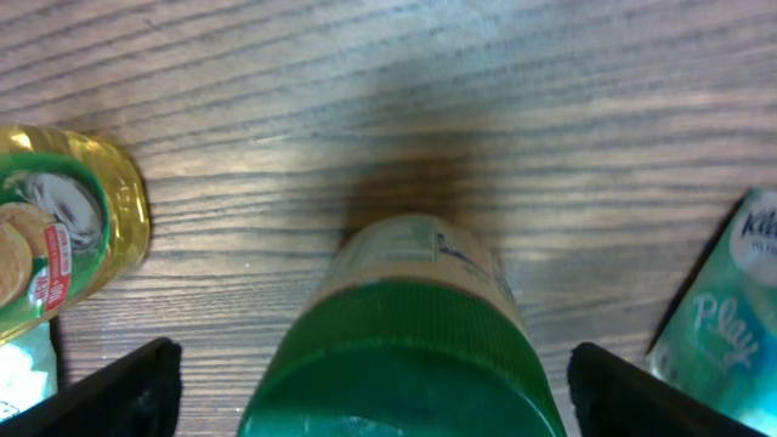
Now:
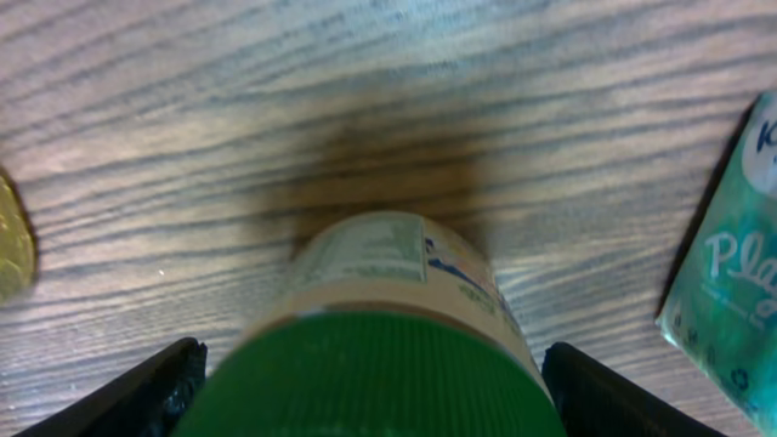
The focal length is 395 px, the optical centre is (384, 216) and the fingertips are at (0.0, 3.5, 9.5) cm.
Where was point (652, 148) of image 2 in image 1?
[660, 219]
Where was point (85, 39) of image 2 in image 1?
[223, 78]
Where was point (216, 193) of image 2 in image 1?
[304, 208]
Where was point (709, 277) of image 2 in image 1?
[692, 328]
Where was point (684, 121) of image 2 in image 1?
[688, 202]
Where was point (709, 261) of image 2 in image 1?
[694, 315]
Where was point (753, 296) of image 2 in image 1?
[723, 348]
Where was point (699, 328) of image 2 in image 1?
[680, 367]
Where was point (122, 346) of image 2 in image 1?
[203, 320]
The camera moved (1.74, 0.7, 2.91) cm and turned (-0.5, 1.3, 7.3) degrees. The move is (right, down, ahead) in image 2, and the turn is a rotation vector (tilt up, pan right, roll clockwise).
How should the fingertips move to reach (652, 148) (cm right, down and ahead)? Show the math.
Match in image 1: (660, 219)
Lens distortion: small
With the camera's turn undone = (660, 219) rotated by (0.5, -1.3, -7.3) degrees = (645, 182)
Disparity in y = 182 - 148 = 34 px
Pixels from centre = 182 - 216 = -34 px
Depth = (focal length * move down - pixels from centre * move ahead) / disparity = (395 * 0.7 - (-34) * 2.91) / 34 = (276.5 - (-98.94)) / 34 = 375.44 / 34 = 11.0 cm
Right of the camera = (x - centre x) * depth / focal length = (652 - 384) * 11.0 / 395 = 7.5 cm
Down from the camera = (y - centre y) * depth / focal length = (148 - 216) * 11.0 / 395 = -1.9 cm
From the fingertips = (right, down, depth) - fingertips = (7.5, -1.9, 11.0) - (0.0, 3.5, 9.5) = (7.5, -5.4, 1.5) cm
Between the fingers? no
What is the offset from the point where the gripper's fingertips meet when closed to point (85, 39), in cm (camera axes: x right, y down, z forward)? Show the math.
Match in image 1: (223, 78)
Lens distortion: small
With the camera's turn undone = (223, 78) rotated by (0.5, -1.3, -7.3) degrees = (195, 95)
Disparity in x = 195 - 85 = 110 px
Pixels from centre = 195 - 384 = -189 px
Depth = (focal length * move right - pixels from centre * move ahead) / disparity = (395 * 1.74 - (-189) * 2.91) / 110 = (687.3 - (-549.99)) / 110 = 1237.29 / 110 = 11.2 cm
Right of the camera = (x - centre x) * depth / focal length = (85 - 384) * 11.2 / 395 = -8.5 cm
Down from the camera = (y - centre y) * depth / focal length = (39 - 216) * 11.2 / 395 = -5.0 cm
From the fingertips = (right, down, depth) - fingertips = (-8.5, -5.0, 11.2) - (0.0, 3.5, 9.5) = (-8.5, -8.5, 1.7) cm
Between the fingers? no
